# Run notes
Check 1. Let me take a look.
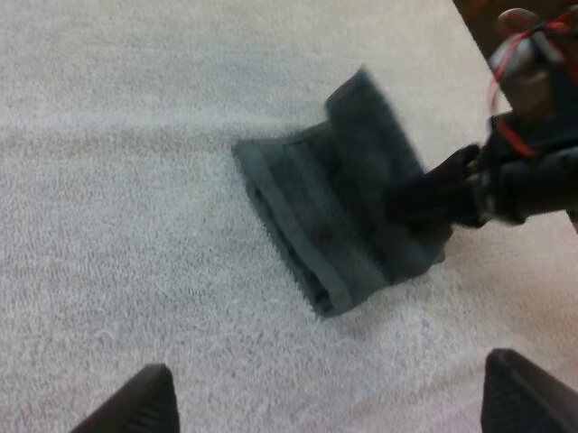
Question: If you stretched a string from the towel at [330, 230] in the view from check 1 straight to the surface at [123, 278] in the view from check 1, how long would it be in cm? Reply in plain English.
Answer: Straight-line distance, the towel at [330, 230] in the view from check 1 to the surface at [123, 278] in the view from check 1: 16.4 centimeters.

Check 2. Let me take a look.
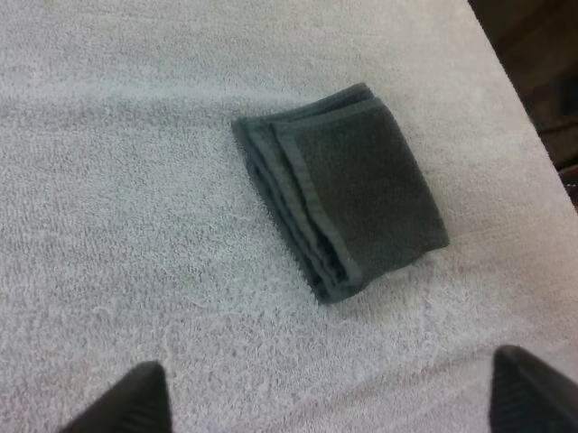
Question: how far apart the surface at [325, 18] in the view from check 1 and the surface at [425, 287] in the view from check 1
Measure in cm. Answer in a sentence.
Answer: The surface at [425, 287] in the view from check 1 lies at a distance from the surface at [325, 18] in the view from check 1 of about 29.4 centimeters.

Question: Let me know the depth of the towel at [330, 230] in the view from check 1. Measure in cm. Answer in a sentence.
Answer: Looking through the camera, the towel at [330, 230] in the view from check 1 is about 43.3 centimeters away.

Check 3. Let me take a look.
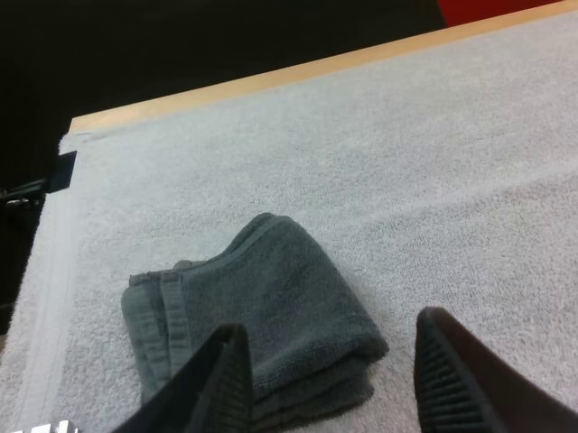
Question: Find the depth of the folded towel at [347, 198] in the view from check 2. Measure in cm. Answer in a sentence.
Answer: Along the camera's viewing axis, the folded towel at [347, 198] in the view from check 2 is 41.7 centimeters out.

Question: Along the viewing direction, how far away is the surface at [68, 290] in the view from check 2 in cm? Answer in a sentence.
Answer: The distance from the camera to the surface at [68, 290] in the view from check 2 is 30.8 centimeters.

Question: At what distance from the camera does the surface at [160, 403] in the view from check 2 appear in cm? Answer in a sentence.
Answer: As far as I can tell, the surface at [160, 403] in the view from check 2 is 9.4 centimeters from the camera.

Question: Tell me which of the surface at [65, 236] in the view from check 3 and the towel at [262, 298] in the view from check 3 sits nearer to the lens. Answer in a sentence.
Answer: Checking the surface at [65, 236] in the view from check 3 against the towel at [262, 298] in the view from check 3, the one with less depth is the towel at [262, 298] in the view from check 3.

